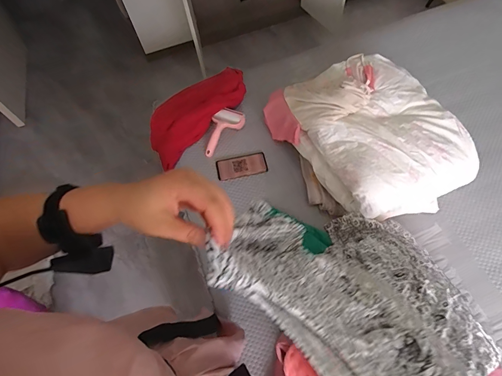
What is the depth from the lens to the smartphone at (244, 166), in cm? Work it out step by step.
Edges: (216, 171), (266, 161)
True size across the line of sight ≈ 16.5 cm
Apparent size = √((266 - 216)² + (171 - 161)²) = 51 px
Focal length ≈ 330 px
Depth = focal length × true size / apparent size = 330 × 16.5 / 51 = 106.8 cm
